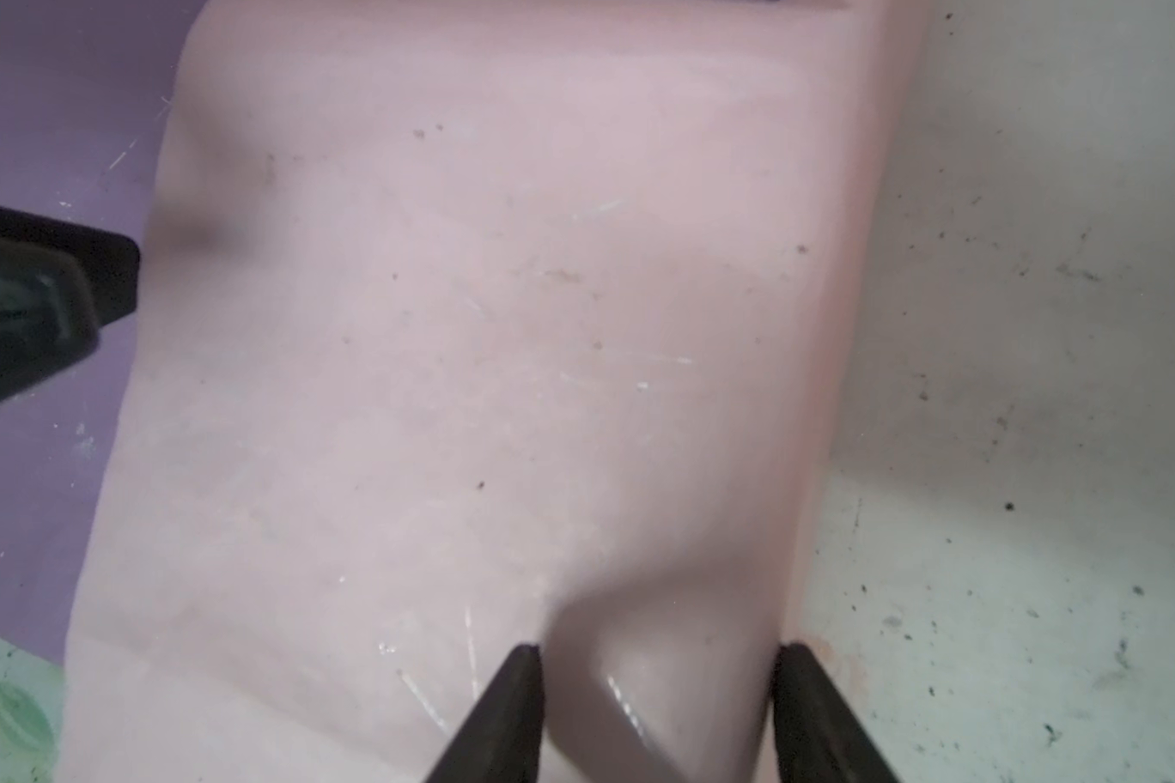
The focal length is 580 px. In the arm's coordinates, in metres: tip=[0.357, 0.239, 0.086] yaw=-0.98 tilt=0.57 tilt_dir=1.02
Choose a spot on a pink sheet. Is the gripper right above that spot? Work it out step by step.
Pink sheet: at (511, 225)
Where the gripper would land: (652, 677)
Gap right in the image: about -0.024 m
Gap up in the image: about 0.070 m
Image right, in the arm's axes = (cos(yaw), sin(yaw)) = (cos(-0.98), sin(-0.98)) = (0.557, -0.830)
Image up, in the arm's axes = (-sin(yaw), cos(yaw)) = (0.830, 0.557)
Move = gap right * image right + gap up * image up = -0.024 * (0.557, -0.830) + 0.070 * (0.830, 0.557) = (0.045, 0.059) m
New position = tip + move = (0.357, 0.239) + (0.045, 0.059) = (0.402, 0.298) m
Distance to move = sqrt(0.045^2 + 0.059^2) = 0.074 m
Lined up (within 0.02 m)? 0.074 >= 0.02, so no
